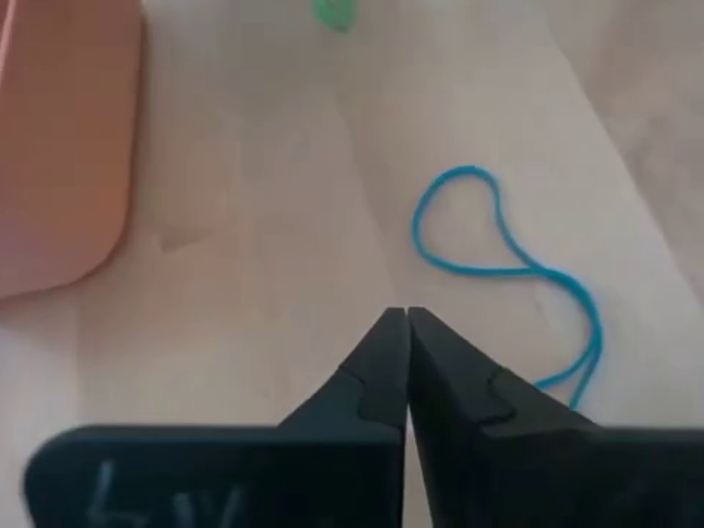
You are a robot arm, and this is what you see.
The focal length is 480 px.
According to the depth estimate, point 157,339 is 20.0 cm from the camera.
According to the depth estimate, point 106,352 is 20.5 cm from the camera.
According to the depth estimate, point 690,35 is 18.1 cm from the camera.
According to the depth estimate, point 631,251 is 16.0 cm from the camera.
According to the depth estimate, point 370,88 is 21.4 cm from the camera.
